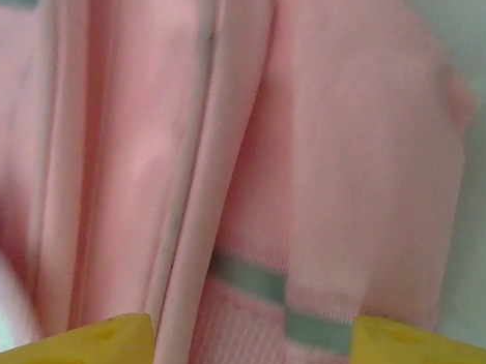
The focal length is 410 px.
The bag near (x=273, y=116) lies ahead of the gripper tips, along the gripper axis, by 34 millimetres.
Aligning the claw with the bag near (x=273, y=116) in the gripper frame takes 5 millimetres right and 41 millimetres up.
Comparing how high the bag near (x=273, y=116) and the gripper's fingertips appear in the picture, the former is higher.
